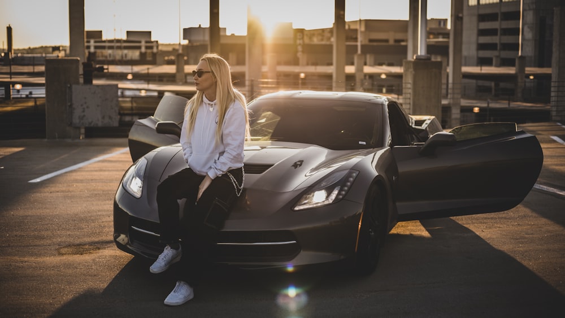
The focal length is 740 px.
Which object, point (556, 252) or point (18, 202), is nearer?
point (556, 252)

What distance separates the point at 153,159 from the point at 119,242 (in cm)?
73

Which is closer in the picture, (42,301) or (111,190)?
(42,301)

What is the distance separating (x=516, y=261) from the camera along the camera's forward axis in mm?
6000

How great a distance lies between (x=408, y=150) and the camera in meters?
6.25

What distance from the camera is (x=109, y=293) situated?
16.1 feet

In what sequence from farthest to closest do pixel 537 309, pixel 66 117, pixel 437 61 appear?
pixel 437 61 > pixel 66 117 > pixel 537 309

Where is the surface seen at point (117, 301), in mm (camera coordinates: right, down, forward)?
(-1066, 922, 4750)

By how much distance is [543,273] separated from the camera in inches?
221

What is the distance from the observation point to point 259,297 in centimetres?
488

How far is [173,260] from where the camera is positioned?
16.1 feet

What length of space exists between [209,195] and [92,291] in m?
1.09

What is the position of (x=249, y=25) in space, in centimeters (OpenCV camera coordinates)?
(-182, -736, 4047)

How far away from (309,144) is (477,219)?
266cm

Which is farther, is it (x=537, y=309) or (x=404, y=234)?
(x=404, y=234)

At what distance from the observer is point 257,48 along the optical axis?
41.4m

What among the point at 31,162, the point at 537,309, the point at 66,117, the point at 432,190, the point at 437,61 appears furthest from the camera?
the point at 437,61

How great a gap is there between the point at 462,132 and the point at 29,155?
9501 mm

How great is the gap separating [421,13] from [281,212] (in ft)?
56.7

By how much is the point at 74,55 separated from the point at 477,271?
840 inches

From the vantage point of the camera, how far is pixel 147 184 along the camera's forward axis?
533cm

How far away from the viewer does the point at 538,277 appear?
548cm

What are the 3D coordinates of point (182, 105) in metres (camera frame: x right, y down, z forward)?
(-1.04, -0.55, 7.67)
